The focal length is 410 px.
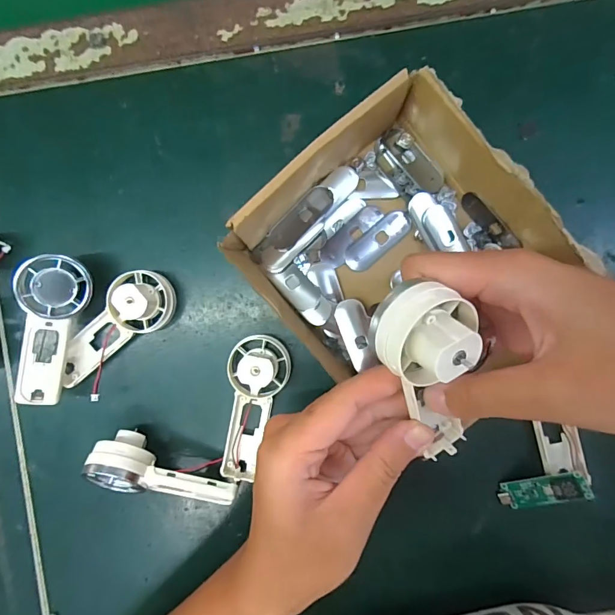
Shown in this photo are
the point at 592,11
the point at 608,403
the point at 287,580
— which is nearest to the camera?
the point at 608,403

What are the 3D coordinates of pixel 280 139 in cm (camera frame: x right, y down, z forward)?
(-1.8, -11.1, 26.9)

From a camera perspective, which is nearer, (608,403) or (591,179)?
(608,403)

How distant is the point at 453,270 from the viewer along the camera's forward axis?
0.164 metres

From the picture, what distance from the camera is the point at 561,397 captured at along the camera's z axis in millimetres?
140

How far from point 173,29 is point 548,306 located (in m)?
0.279

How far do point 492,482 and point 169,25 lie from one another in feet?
1.218

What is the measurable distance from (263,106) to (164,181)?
0.269 feet

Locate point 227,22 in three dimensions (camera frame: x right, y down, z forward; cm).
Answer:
(-5.2, -18.6, 26.5)

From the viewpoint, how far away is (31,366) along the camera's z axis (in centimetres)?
24.8

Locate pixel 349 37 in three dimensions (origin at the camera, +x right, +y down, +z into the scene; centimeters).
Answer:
(2.8, -17.6, 26.5)

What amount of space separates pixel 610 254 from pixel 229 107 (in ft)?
0.875

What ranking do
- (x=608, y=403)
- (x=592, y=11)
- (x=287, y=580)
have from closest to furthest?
(x=608, y=403), (x=287, y=580), (x=592, y=11)

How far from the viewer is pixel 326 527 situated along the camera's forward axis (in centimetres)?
17.3

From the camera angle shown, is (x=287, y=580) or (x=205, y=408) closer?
(x=287, y=580)

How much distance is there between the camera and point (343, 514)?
0.173 meters

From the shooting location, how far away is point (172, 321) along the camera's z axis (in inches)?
10.83

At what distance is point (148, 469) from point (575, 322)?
0.237 m

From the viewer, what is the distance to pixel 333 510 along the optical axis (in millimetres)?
174

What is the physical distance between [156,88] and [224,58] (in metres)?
0.049

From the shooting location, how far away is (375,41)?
26.5 cm

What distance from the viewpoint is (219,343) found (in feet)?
0.899

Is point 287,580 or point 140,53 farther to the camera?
point 140,53
